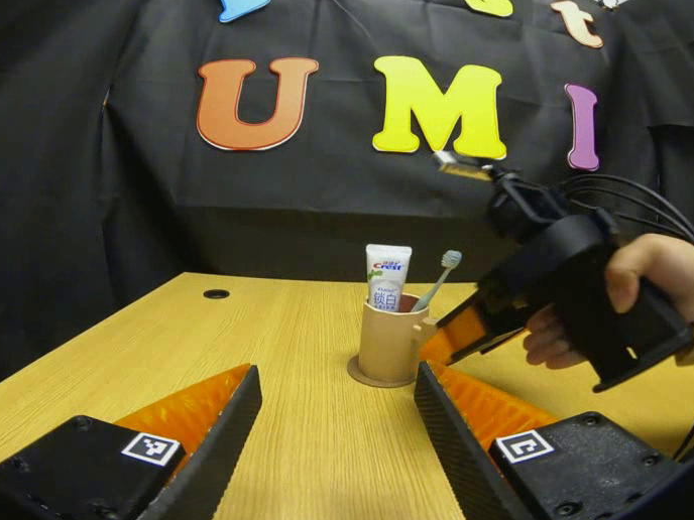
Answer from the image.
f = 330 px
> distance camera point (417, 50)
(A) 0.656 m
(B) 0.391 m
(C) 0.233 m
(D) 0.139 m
(A) 0.656 m
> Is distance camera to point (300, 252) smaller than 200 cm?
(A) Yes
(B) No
(A) Yes
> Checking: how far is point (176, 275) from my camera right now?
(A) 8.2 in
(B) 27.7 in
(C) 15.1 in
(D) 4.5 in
(B) 27.7 in
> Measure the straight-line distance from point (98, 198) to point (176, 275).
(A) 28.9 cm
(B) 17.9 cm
(A) 28.9 cm
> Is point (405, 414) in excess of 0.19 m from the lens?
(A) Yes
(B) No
(A) Yes
